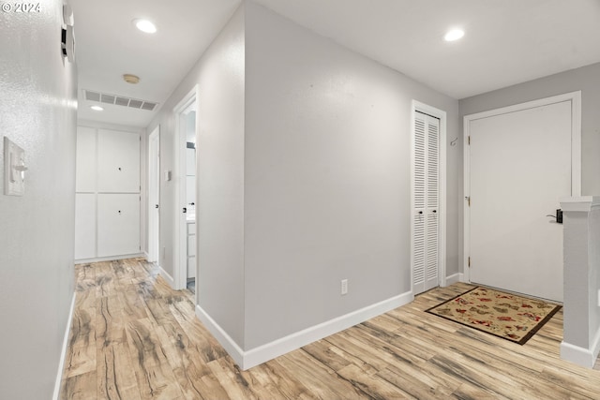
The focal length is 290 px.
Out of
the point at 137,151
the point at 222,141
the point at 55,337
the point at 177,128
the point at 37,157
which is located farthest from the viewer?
the point at 137,151

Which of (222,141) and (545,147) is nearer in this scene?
(222,141)

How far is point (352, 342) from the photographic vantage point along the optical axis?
2.30m

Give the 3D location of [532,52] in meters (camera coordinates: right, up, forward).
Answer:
(2.23, 1.42, 2.75)

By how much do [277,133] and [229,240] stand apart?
0.89 m

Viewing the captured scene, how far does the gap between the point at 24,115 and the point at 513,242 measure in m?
4.44

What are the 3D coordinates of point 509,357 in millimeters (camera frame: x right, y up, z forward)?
(1548, -1164, 2113)

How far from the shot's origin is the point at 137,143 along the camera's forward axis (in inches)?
216

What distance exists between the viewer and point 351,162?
2.63 m

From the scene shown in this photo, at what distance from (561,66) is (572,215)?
78.5 inches

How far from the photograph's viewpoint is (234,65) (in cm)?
211

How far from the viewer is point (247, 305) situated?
77.9 inches

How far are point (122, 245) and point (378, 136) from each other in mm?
4999

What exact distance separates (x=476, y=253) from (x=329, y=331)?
8.53 feet

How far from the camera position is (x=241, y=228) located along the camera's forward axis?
201cm

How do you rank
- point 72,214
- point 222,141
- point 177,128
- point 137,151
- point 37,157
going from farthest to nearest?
1. point 137,151
2. point 177,128
3. point 72,214
4. point 222,141
5. point 37,157

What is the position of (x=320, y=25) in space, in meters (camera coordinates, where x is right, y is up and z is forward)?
(0.16, 1.38, 2.27)

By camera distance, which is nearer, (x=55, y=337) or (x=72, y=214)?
(x=55, y=337)

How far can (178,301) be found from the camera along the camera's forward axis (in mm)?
3188

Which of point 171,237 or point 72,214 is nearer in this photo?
point 72,214

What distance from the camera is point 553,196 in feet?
10.6

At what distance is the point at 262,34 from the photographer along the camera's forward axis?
204cm

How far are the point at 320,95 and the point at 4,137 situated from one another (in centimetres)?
205
